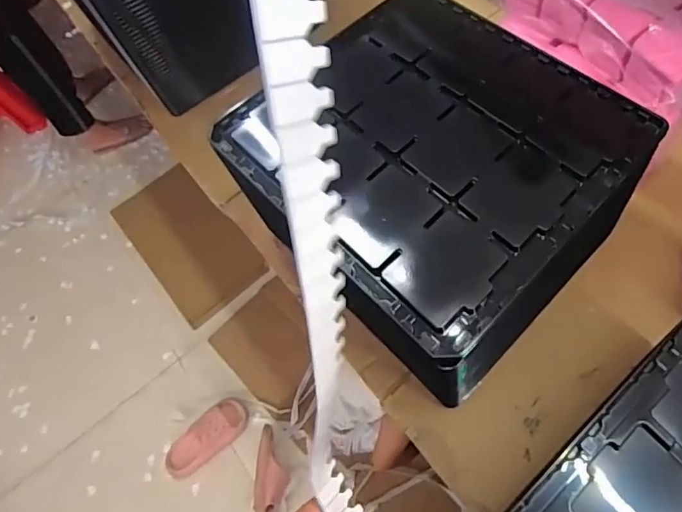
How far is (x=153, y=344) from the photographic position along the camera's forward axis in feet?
5.216

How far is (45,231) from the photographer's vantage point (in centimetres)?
186.1

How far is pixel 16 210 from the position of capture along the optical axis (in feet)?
6.165

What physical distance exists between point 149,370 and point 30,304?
0.462m

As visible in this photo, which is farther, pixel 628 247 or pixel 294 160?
pixel 628 247

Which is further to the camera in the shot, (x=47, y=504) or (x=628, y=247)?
(x=47, y=504)

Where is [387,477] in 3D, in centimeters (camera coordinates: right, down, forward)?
(12.4, 52.8, 130.5)

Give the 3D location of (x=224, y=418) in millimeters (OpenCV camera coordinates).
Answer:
(-282, 406, 1433)

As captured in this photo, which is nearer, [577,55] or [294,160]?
[294,160]

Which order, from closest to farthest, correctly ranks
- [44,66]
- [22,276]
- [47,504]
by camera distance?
1. [47,504]
2. [44,66]
3. [22,276]

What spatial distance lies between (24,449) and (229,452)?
567 mm

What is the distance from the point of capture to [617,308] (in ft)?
2.008

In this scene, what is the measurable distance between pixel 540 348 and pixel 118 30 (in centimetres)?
77.4

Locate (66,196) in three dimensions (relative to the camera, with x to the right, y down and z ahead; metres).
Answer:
(-0.900, -0.215, 1.881)

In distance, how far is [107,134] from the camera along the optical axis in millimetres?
1870

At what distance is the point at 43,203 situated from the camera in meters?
1.889

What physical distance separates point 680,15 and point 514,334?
444mm

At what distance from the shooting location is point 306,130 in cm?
24.7

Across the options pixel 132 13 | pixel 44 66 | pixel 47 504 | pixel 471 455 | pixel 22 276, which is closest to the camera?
pixel 471 455

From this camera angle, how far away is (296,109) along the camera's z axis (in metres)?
0.238

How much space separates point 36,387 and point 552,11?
5.340 ft

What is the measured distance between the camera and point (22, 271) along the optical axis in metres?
1.840

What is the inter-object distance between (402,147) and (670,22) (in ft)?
1.165
